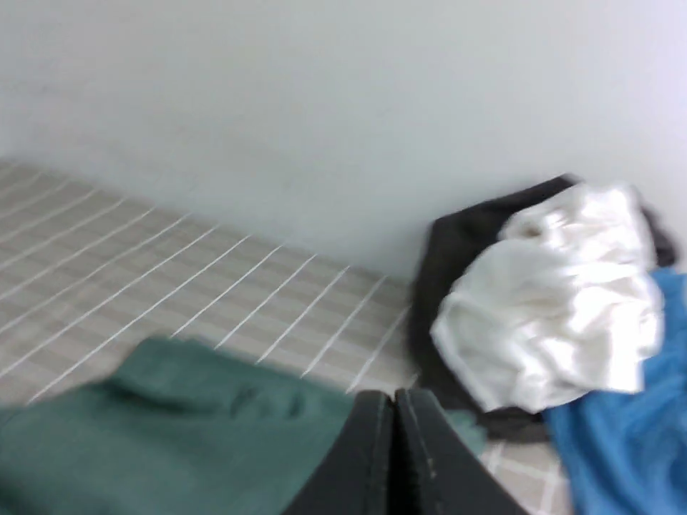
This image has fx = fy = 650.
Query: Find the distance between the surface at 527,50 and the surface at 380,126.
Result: Measured point to point, the surface at 527,50 and the surface at 380,126 are 17.6 centimetres apart.
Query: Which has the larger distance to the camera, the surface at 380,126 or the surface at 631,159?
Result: As for the surface at 380,126 and the surface at 631,159, the farther away is the surface at 380,126.
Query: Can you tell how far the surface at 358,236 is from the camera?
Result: Along the camera's viewing axis, the surface at 358,236 is 79.0 centimetres out.
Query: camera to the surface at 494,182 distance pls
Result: The picture puts the surface at 494,182 at a depth of 68.0 centimetres.
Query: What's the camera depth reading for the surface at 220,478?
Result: The surface at 220,478 has a depth from the camera of 47.2 centimetres.
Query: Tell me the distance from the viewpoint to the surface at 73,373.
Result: Seen from the camera, the surface at 73,373 lies at a depth of 62.0 centimetres.
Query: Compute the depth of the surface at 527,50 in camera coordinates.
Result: In this image, the depth of the surface at 527,50 is roughly 60.1 centimetres.
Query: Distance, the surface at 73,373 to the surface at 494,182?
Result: The estimated distance from the surface at 494,182 to the surface at 73,373 is 45.6 centimetres.
